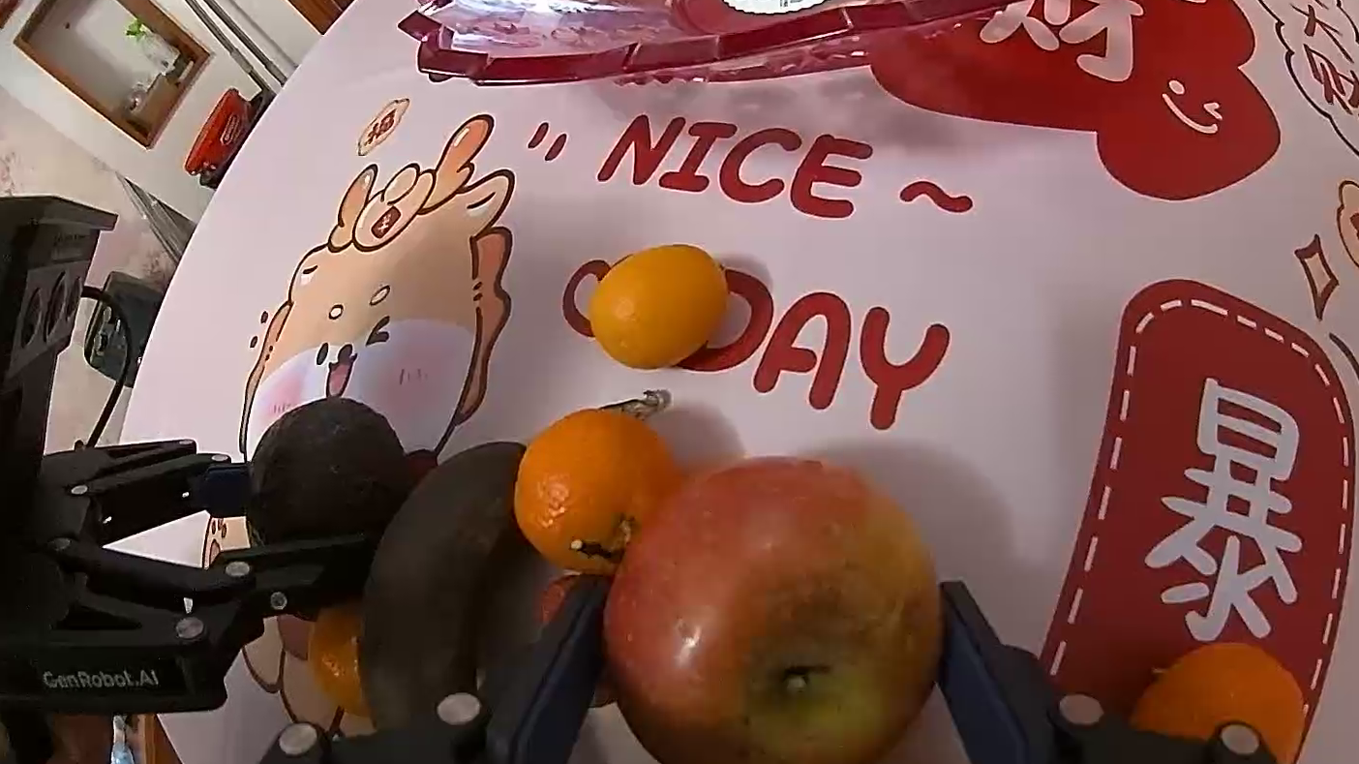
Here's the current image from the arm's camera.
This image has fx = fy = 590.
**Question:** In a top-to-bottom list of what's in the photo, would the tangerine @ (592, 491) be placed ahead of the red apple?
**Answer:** yes

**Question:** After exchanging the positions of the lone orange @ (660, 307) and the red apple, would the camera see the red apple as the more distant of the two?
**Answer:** yes

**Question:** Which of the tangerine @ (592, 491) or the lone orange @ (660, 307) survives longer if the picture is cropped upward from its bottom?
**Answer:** the lone orange

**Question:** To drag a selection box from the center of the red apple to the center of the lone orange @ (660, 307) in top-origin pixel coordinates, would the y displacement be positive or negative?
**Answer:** negative

